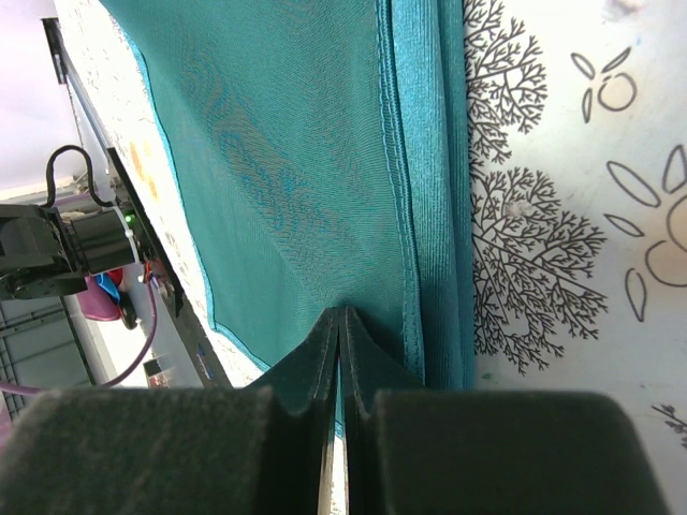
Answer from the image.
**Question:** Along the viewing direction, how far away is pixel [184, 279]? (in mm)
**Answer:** 369 mm.

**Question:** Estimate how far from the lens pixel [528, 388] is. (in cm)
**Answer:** 9.9 cm.

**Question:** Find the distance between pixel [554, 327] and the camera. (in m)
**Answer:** 0.088 m.

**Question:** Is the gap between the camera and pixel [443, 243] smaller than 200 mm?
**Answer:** Yes.

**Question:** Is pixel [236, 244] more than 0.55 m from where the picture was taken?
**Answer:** No.

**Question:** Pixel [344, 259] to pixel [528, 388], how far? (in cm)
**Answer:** 6.7 cm.

